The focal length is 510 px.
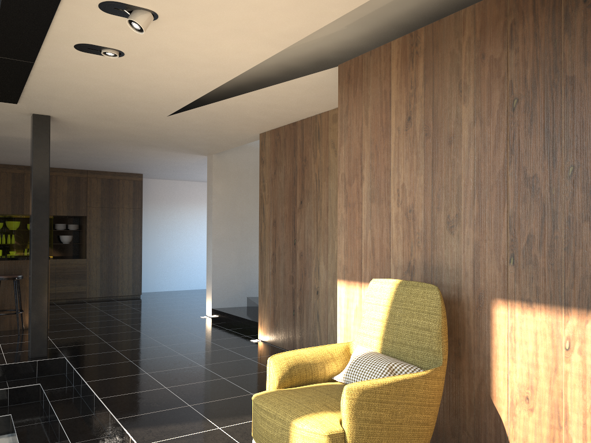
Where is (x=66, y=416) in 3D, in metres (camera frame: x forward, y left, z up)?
(4.33, 1.93, -1.59)

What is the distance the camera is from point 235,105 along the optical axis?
207 inches

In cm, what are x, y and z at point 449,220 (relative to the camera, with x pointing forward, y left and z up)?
(305, -92, 5)

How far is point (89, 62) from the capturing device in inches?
156

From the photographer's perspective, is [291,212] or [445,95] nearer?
[445,95]

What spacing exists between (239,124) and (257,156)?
257 centimetres

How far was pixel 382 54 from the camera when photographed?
3.56 meters

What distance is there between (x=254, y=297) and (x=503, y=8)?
6.58 m

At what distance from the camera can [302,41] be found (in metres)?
4.35

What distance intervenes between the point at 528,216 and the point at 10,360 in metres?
5.34

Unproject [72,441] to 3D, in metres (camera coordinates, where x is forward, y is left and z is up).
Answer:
(3.81, 1.66, -1.59)

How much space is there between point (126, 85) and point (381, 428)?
3637 mm

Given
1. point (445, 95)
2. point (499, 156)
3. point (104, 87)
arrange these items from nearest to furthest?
point (499, 156), point (445, 95), point (104, 87)

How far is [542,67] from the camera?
258cm

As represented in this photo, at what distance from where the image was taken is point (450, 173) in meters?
3.05

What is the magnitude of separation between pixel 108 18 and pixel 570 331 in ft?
10.2

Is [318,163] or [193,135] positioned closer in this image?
[318,163]

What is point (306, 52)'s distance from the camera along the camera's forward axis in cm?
460

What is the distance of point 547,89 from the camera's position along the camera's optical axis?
2552 mm

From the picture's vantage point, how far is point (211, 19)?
316 cm

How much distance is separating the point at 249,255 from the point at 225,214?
2.67 ft

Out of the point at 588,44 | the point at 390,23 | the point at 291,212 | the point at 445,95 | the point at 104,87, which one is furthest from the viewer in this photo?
the point at 291,212
